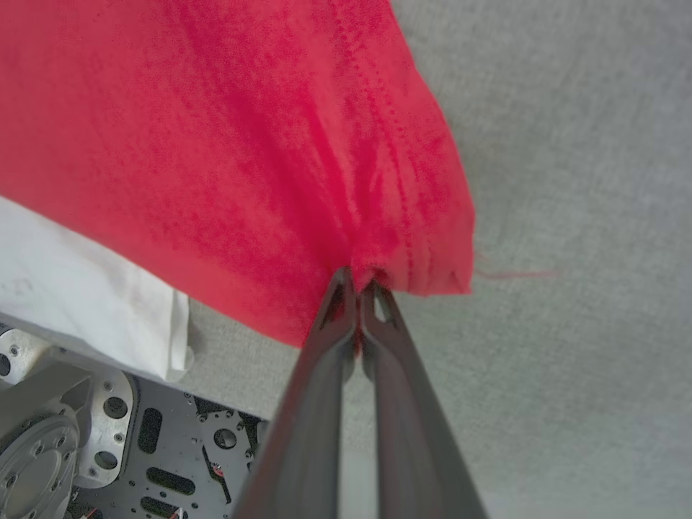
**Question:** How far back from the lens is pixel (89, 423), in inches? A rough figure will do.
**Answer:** 15 inches

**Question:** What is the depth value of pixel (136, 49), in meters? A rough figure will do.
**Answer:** 0.11 meters

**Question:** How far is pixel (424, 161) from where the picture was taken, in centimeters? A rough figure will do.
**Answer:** 11 centimeters

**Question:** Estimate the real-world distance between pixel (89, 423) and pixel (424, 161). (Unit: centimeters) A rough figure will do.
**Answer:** 47 centimeters

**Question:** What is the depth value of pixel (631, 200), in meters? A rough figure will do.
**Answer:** 0.12 meters

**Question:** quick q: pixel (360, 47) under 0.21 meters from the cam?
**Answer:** Yes

